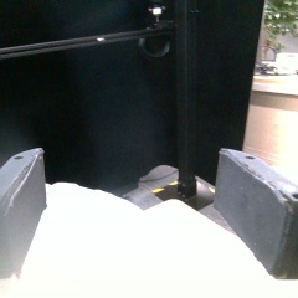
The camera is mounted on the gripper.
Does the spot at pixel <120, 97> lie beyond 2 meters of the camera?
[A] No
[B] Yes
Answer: A
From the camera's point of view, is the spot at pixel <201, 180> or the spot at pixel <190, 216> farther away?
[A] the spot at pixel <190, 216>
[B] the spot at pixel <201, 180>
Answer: B
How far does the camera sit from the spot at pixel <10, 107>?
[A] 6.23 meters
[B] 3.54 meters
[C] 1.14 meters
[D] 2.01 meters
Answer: C
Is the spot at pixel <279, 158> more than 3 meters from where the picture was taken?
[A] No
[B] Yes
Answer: A
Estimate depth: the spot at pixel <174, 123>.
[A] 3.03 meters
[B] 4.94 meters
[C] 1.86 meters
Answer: C
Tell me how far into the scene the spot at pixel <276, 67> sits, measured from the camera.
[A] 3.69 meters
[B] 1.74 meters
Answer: B
